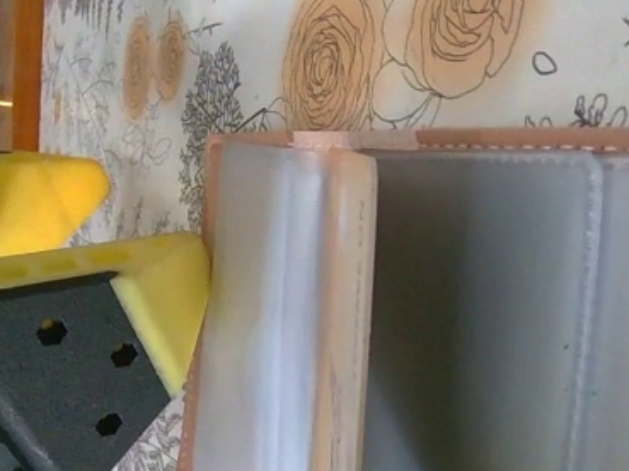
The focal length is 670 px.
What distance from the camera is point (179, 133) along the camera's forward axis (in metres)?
0.221

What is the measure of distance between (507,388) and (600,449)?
0.015 m

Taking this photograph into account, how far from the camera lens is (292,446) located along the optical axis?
139mm

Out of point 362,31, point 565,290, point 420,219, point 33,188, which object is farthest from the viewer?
point 33,188

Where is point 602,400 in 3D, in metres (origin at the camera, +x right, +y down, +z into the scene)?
(0.034, 0.019, 0.076)

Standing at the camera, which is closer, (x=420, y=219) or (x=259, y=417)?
(x=420, y=219)

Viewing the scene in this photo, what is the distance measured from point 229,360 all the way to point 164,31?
0.419ft

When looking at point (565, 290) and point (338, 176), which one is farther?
point (338, 176)

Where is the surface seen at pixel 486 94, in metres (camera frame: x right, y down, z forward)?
(0.026, -0.021, 0.100)

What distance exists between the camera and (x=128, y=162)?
0.900 feet

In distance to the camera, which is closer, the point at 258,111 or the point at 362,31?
the point at 362,31

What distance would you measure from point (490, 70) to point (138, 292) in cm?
9.1

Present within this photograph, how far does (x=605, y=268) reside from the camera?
0.076 m

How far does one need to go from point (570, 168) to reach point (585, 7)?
0.071ft

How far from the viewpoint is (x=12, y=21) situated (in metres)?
0.485

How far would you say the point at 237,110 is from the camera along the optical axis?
18.1 centimetres

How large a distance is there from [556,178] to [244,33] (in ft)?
0.383

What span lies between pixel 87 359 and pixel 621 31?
4.80 inches

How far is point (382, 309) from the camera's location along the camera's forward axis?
0.113 m

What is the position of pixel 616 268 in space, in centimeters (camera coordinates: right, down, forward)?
(3.5, 0.4, 7.5)

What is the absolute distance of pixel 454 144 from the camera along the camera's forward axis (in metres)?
0.103

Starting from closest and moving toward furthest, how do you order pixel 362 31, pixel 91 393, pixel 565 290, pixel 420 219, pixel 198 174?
pixel 565 290
pixel 420 219
pixel 362 31
pixel 91 393
pixel 198 174

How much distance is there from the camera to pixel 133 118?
270mm
